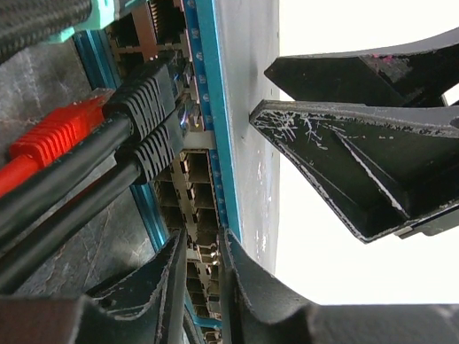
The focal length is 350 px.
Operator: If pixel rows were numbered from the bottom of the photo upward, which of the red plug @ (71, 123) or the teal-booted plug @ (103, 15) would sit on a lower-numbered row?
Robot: the red plug
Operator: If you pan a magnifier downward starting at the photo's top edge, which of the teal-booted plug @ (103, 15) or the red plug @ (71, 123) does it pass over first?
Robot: the teal-booted plug
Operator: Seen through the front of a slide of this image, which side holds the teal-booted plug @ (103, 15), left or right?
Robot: left
